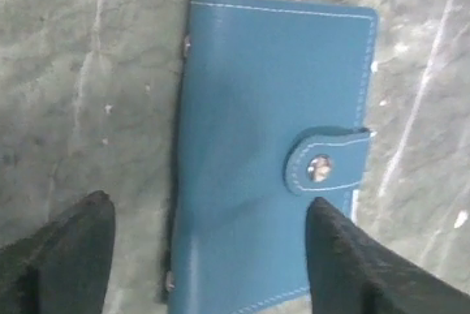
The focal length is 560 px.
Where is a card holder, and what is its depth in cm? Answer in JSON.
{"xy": [272, 143], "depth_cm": 17.3}
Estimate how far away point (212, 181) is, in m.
0.167
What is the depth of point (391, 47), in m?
0.229
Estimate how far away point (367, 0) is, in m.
0.213
